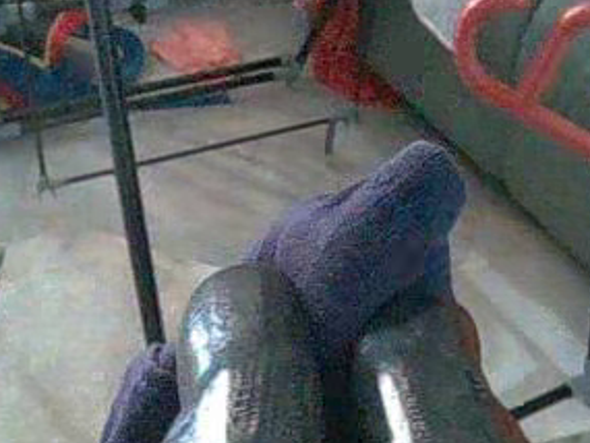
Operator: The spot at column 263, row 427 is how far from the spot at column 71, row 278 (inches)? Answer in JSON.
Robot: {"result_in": 40.4}
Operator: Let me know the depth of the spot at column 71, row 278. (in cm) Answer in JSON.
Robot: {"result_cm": 105.0}
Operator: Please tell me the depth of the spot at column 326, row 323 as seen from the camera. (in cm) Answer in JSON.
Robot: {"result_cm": 8.3}
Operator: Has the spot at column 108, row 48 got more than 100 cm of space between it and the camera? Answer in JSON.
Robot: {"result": false}
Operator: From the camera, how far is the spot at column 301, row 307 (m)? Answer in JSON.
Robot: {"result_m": 0.084}
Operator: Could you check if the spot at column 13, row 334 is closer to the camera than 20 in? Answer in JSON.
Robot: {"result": false}
